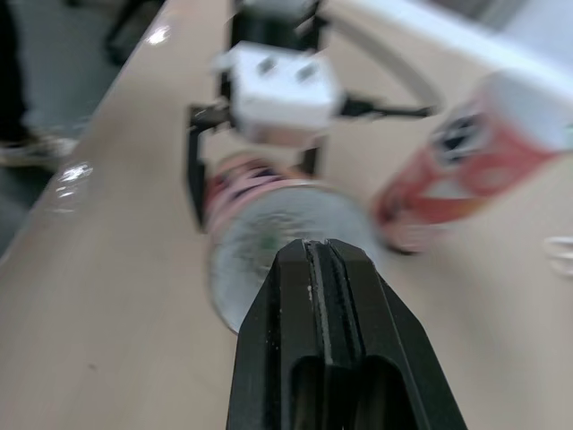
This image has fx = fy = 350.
the surface at x=312, y=87 depth from viewpoint: 15.8cm
the surface at x=60, y=221 vs the surface at x=113, y=93 farther: The surface at x=113, y=93
depth at the surface at x=365, y=309: 6.4cm
the surface at x=410, y=322 distance from viewpoint: 6.5cm
the surface at x=399, y=194 vs the surface at x=485, y=178 farther: The surface at x=399, y=194
the surface at x=312, y=87–the surface at x=410, y=322 distance: 12.2cm
distance between the surface at x=113, y=93 and the surface at x=60, y=221: 13.1cm
3D distance between the surface at x=485, y=178 and the surface at x=365, y=309: 19.0cm
